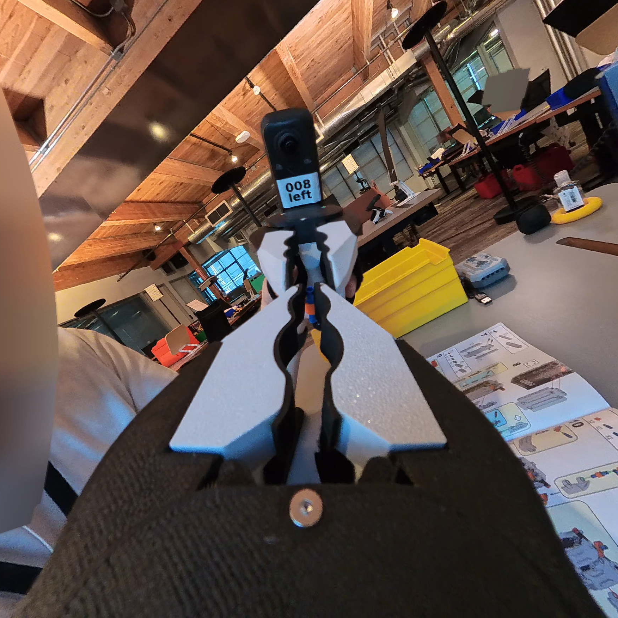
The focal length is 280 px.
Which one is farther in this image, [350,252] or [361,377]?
[350,252]

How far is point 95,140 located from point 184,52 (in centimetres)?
125.1

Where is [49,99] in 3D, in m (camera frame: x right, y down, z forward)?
(-2.479, -1.997, 2.745)

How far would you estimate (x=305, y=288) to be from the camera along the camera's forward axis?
14.3 cm

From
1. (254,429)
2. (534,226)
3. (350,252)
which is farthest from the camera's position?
(534,226)

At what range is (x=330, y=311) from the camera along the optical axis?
0.109 m

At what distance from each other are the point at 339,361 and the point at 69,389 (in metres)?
0.368

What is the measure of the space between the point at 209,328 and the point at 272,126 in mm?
2463

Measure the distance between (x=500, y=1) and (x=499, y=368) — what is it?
24.906 feet

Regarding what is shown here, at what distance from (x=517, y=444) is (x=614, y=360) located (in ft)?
0.400

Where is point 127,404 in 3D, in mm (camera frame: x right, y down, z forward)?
(-223, 118, 350)

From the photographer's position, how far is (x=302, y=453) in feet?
1.344

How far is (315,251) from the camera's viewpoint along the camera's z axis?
25.0 centimetres

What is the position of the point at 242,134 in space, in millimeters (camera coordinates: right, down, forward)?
(-1120, -2928, 4805)

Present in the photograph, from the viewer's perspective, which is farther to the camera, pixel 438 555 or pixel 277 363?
pixel 277 363

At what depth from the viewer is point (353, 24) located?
15.556 feet

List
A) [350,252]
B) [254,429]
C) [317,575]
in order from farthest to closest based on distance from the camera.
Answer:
[350,252] → [254,429] → [317,575]

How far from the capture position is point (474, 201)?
4.402m

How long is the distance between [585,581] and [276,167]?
0.347 m

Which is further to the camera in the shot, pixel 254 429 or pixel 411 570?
pixel 254 429

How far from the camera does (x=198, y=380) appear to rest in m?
0.081

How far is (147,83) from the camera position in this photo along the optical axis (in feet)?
8.446

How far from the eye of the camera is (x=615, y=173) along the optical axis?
7.425 feet
